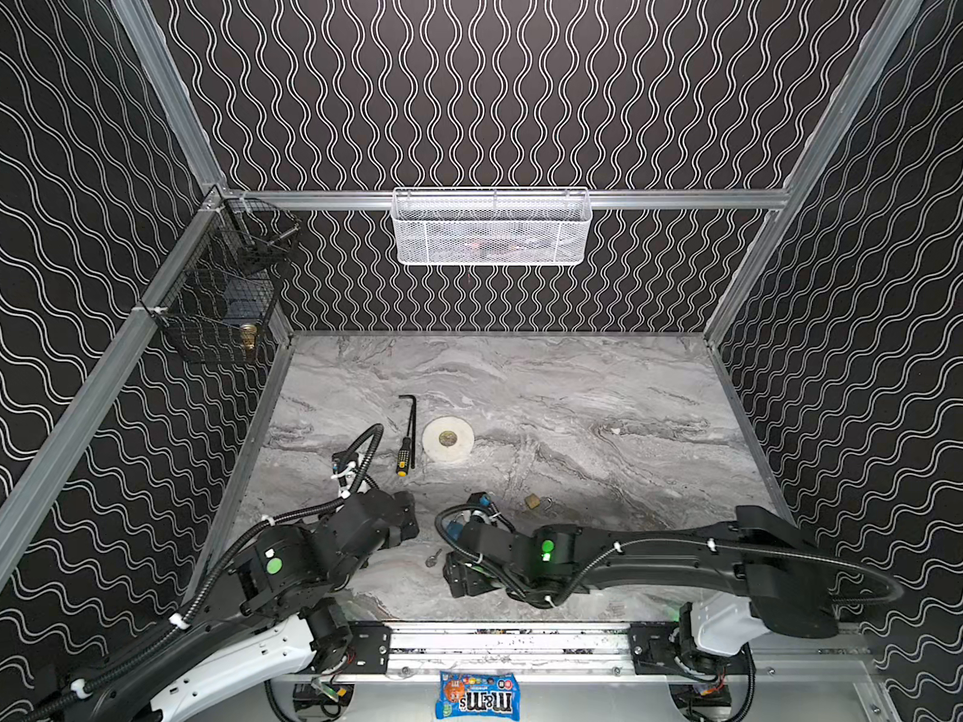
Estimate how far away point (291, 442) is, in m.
1.015
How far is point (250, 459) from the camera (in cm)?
101.9
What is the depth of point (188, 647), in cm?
43.6
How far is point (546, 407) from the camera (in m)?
1.077
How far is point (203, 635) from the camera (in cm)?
44.0
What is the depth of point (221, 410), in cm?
96.9
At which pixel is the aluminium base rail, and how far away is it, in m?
(436, 648), 0.771 m
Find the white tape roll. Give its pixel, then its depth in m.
(464, 438), 1.011 m
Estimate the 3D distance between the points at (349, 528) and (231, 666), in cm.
25.9
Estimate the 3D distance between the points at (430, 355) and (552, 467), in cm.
43.8
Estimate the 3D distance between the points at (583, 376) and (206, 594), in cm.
89.8
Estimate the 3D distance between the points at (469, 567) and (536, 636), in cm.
31.6
